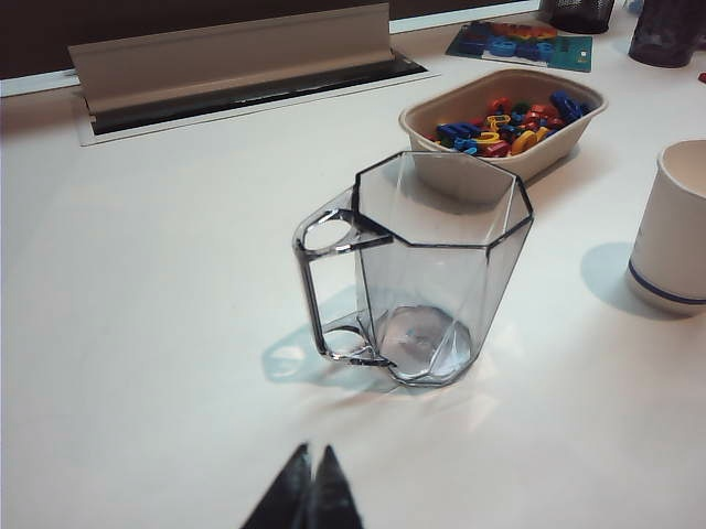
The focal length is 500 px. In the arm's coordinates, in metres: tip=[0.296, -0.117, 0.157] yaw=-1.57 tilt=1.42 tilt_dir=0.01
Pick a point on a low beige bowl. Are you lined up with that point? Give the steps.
Low beige bowl: pixel (503, 127)
Going straight down, the gripper lands: below the picture
Offset right in the picture: about 0.124 m
Offset up in the picture: about 0.373 m
Picture right, in the arm's axes = (cos(yaw), sin(yaw)) = (cos(-1.57), sin(-1.57)) = (0.001, -1.000)
Picture up, in the arm's axes = (-sin(yaw), cos(yaw)) = (1.000, 0.001)
Move = offset right * picture right + offset up * picture up = 0.124 * (0.001, -1.000) + 0.373 * (1.000, 0.001) = (0.373, -0.124) m
New position = tip + move = (0.296, -0.117) + (0.373, -0.124) = (0.669, -0.241) m
Distance to move = sqrt(0.373^2 + (-0.124)^2) = 0.393 m
Lined up (within 0.02 m)? 0.393 >= 0.02, so no
